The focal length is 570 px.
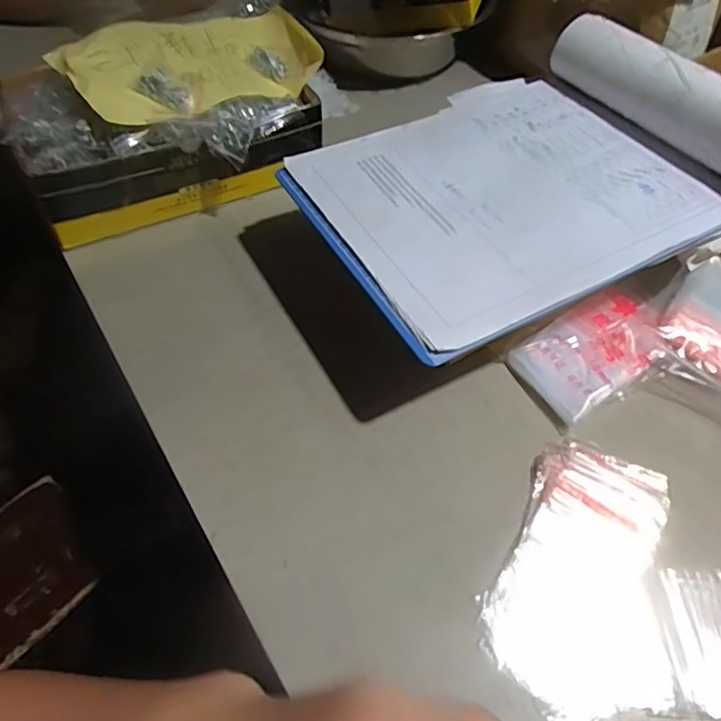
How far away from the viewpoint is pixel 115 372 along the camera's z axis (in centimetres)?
98.7

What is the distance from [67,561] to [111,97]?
46.9 cm

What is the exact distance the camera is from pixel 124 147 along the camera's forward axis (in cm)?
46.1

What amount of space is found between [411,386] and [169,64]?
35.0 centimetres

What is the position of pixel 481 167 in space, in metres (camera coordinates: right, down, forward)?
(0.092, -0.147, 0.434)

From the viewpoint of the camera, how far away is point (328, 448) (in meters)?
0.38

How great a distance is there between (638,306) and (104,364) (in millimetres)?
846

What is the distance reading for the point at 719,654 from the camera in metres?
0.30

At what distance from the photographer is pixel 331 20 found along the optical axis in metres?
0.67

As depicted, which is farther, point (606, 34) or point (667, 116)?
point (606, 34)

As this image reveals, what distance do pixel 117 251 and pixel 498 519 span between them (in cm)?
38.8

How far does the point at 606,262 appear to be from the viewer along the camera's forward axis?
37.1cm

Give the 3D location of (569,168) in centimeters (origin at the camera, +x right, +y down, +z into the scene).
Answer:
(15.9, -14.7, 43.7)

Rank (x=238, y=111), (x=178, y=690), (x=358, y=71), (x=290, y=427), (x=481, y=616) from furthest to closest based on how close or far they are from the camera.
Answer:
(x=358, y=71) > (x=238, y=111) > (x=290, y=427) > (x=481, y=616) > (x=178, y=690)

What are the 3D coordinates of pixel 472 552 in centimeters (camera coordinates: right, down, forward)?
(6.4, 11.0, 33.5)

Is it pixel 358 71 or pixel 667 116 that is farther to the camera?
pixel 358 71

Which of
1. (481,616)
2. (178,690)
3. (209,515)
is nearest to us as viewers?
(178,690)

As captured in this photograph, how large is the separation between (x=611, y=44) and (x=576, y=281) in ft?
0.80

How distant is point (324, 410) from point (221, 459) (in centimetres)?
7.6

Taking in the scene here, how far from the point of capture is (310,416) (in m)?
0.39

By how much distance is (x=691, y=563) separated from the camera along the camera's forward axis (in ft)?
1.09

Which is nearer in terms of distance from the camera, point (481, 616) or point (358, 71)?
point (481, 616)

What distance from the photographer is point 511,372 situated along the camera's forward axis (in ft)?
1.37
